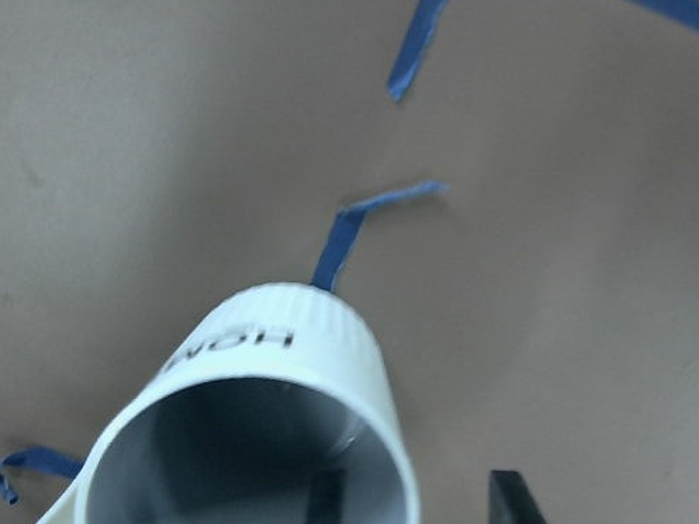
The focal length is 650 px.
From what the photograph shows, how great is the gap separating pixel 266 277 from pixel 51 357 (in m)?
0.087

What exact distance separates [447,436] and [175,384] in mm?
138

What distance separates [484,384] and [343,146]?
10.6cm

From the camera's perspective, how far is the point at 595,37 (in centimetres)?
22.8

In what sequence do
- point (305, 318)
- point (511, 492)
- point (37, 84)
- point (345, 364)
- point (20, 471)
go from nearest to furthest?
point (511, 492), point (345, 364), point (305, 318), point (37, 84), point (20, 471)

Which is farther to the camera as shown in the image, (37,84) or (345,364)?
(37,84)

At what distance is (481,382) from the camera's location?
0.830 ft

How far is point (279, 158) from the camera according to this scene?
23.5cm

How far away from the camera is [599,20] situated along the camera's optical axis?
0.745 ft

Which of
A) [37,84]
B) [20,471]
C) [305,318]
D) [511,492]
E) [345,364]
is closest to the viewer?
[511,492]

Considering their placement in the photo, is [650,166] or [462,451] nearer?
[650,166]

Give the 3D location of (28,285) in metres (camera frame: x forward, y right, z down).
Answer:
(0.243, -0.118, 0.009)

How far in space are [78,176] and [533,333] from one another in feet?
0.584

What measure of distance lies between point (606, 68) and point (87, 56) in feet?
0.593

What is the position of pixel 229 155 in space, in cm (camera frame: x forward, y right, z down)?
(23.5, -4.3, -3.8)

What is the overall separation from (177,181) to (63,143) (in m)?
0.041

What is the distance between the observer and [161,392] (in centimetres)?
15.2

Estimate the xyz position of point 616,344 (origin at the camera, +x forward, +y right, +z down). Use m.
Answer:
(0.251, 0.104, 0.032)

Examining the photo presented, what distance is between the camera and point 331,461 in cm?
25.3

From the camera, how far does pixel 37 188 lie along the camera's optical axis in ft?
0.775

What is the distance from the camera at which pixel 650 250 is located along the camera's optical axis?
244mm

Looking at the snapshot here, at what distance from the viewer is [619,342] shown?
0.822 feet

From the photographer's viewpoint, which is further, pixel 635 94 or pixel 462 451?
pixel 462 451
